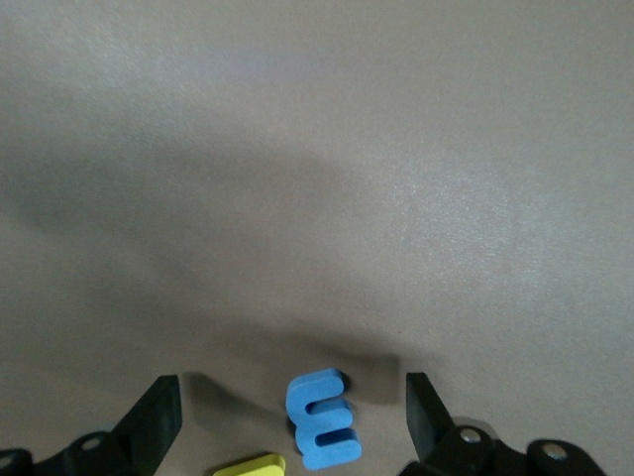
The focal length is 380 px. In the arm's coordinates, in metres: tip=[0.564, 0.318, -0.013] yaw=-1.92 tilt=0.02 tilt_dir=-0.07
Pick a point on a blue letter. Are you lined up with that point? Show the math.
Blue letter: at (323, 418)
Where the gripper would land: (293, 379)
Gap right in the picture ≈ 0.012 m
Gap up in the picture ≈ -0.009 m
Picture right, in the arm's axes = (cos(yaw), sin(yaw)) = (cos(-1.92), sin(-1.92)) = (-0.342, -0.940)
Picture up, in the arm's axes = (-sin(yaw), cos(yaw)) = (0.940, -0.342)
Move = gap right × picture right + gap up × picture up = 0.012 × (-0.342, -0.940) + (-0.009) × (0.940, -0.342) = (-0.013, -0.008) m
Target = tip + move = (0.564, 0.318) + (-0.013, -0.008) = (0.551, 0.310) m
Length of the move = √((-0.013)² + (-0.008)²) = 0.015 m
Lined up (within 0.02 m)? 0.015 < 0.02, so yes
